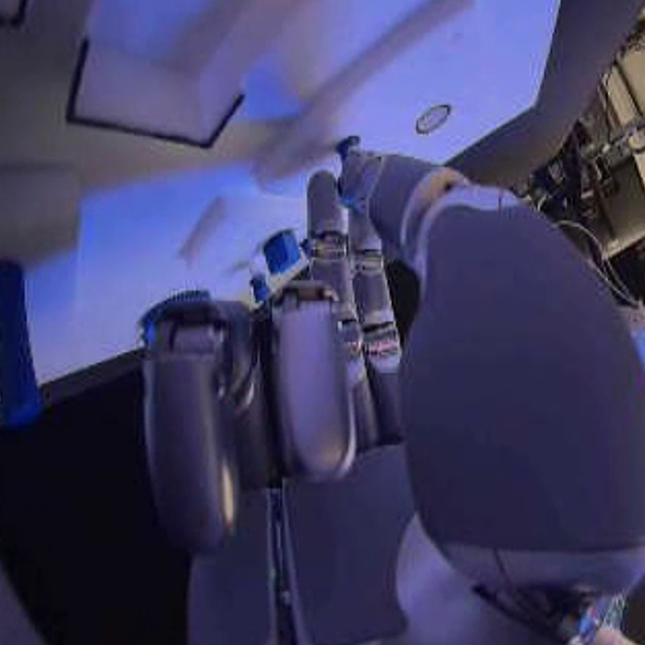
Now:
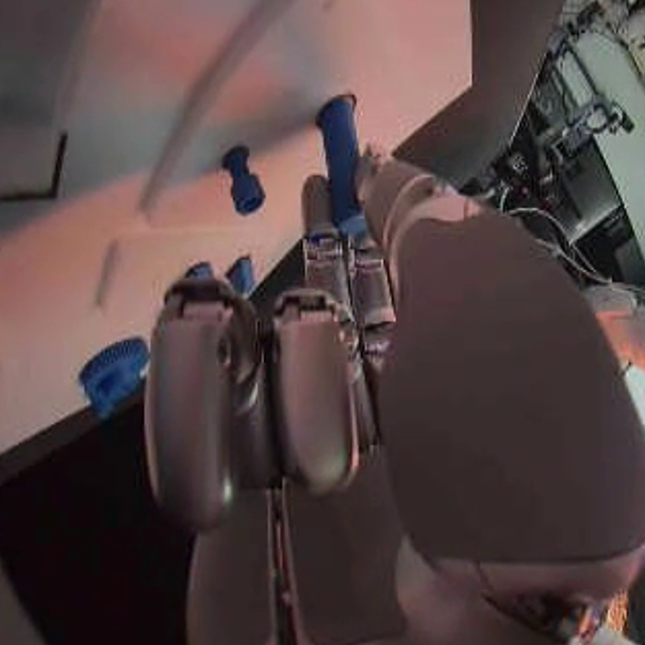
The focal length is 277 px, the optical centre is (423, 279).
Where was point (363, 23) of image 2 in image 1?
[472, 52]
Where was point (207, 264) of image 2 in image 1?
[290, 234]
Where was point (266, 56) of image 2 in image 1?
[399, 68]
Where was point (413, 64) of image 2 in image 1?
[497, 86]
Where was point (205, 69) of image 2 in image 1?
[349, 68]
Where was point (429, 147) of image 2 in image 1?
[489, 154]
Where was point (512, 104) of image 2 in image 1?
[564, 120]
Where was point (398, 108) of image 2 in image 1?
[476, 120]
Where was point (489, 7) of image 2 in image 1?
[565, 45]
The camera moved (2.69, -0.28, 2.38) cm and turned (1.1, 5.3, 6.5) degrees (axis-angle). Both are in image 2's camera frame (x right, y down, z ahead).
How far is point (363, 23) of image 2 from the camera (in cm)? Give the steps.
In image 1: (472, 52)
Lens distortion: too large to triangulate
Estimated depth ≈ 9.3 cm
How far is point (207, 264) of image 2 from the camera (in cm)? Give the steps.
In image 1: (290, 234)
Lens distortion: too large to triangulate
Estimated depth ≈ 14.2 cm
